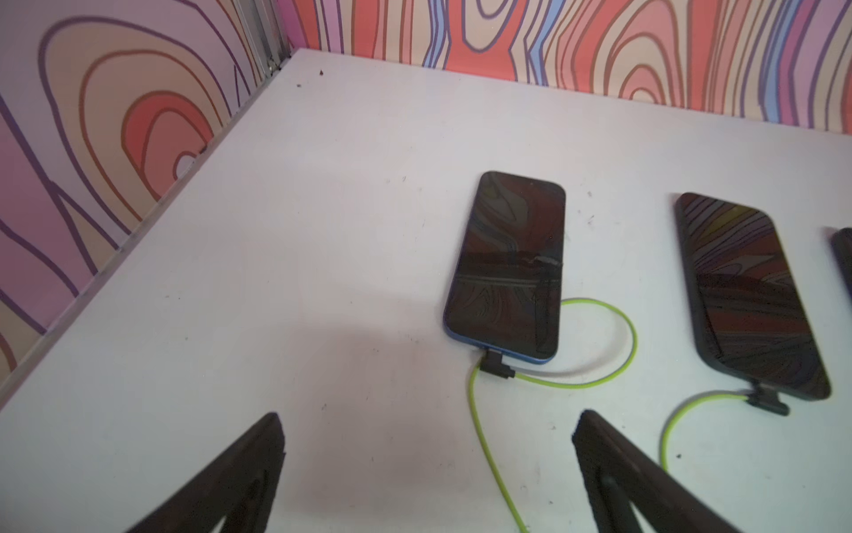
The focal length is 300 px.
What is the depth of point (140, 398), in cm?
16.3
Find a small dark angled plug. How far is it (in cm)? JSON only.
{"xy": [495, 365], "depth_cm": 17.5}
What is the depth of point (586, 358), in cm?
18.7
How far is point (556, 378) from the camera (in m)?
0.180
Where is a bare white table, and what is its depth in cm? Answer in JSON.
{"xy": [322, 232], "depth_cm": 22.5}
